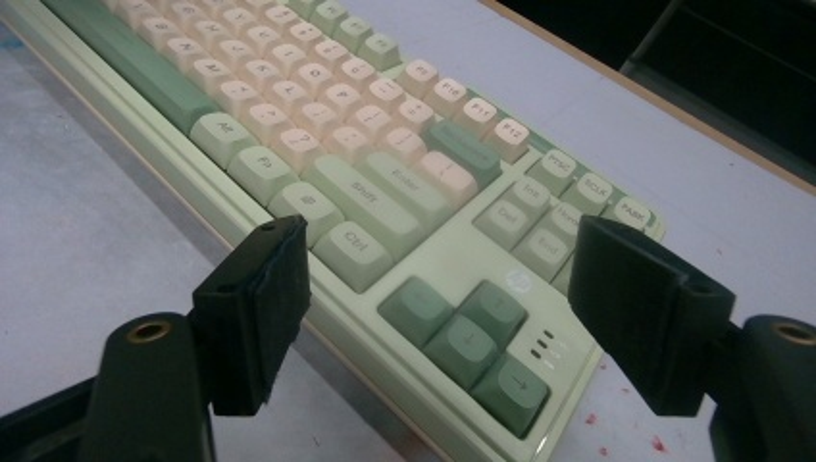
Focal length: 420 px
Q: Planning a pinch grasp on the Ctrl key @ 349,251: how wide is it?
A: 2.2 cm
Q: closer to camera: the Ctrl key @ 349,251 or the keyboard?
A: the Ctrl key
